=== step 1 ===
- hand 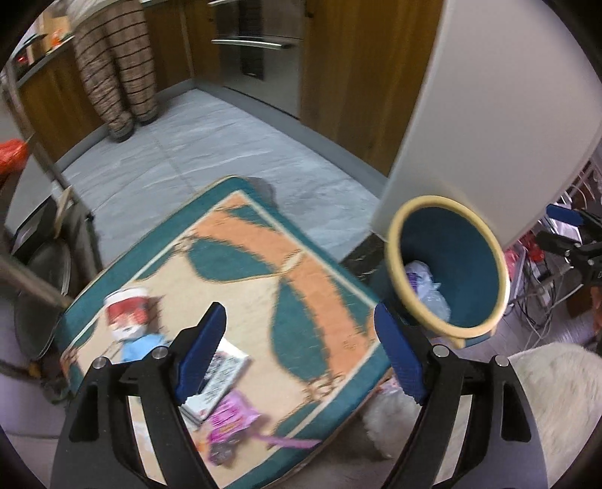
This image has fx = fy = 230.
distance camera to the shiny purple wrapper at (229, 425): 19 cm.
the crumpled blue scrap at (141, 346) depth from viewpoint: 23 cm.
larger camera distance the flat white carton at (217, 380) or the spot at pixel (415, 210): The spot at pixel (415, 210).
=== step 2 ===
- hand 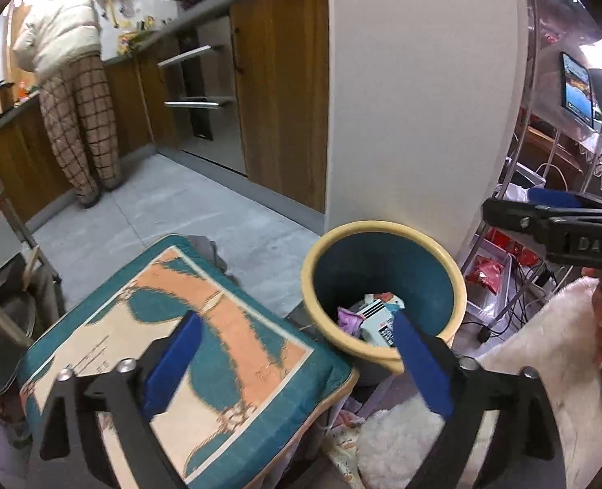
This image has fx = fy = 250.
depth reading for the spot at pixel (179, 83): 84 cm.
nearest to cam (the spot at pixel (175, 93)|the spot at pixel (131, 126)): The spot at pixel (175, 93).
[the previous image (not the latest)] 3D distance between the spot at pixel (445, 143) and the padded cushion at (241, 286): 42 cm.
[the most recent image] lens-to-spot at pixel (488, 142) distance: 23 cm.
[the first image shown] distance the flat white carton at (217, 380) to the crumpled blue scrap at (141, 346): 11 cm.
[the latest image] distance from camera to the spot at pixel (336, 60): 30 cm.
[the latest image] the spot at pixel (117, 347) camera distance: 28 cm.
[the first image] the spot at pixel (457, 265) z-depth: 42 cm.
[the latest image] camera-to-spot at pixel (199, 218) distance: 88 cm.
